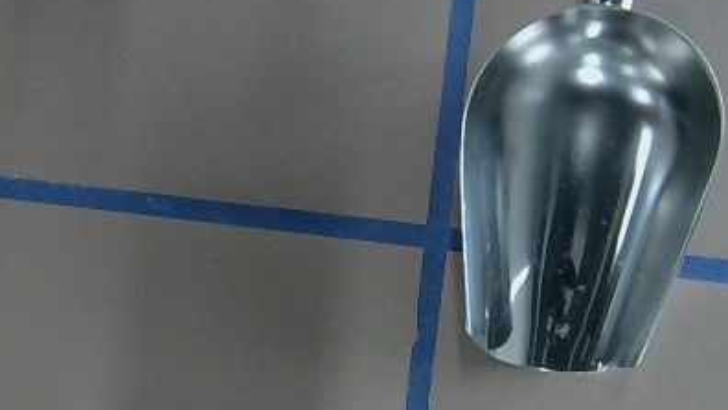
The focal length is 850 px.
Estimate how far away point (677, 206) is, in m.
0.324
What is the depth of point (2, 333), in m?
0.375
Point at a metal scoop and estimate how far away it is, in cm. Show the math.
Pixel: (592, 114)
Edges: (512, 37), (719, 95)
Size in pixels = √((719 - 512)² + (95 - 37)²) = 215 px
True size ≈ 7.9 cm
Distance = focal length · true size / size in pixels = 850 · 7.9 / 215 = 31.2 cm
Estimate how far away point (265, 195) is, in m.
0.371
